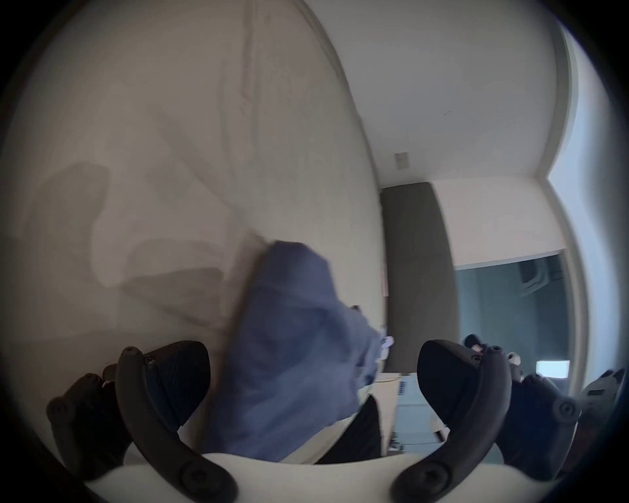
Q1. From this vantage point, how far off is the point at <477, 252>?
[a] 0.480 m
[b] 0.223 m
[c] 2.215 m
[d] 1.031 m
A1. [d] 1.031 m

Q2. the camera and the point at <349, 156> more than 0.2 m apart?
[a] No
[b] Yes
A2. [b] Yes

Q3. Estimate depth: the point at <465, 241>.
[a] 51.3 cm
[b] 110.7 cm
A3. [b] 110.7 cm

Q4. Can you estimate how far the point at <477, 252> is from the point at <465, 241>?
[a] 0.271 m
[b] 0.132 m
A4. [b] 0.132 m

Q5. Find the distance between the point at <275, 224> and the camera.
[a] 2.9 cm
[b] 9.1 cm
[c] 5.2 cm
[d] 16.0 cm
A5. [d] 16.0 cm

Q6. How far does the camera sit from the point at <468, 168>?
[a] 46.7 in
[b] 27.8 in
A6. [a] 46.7 in

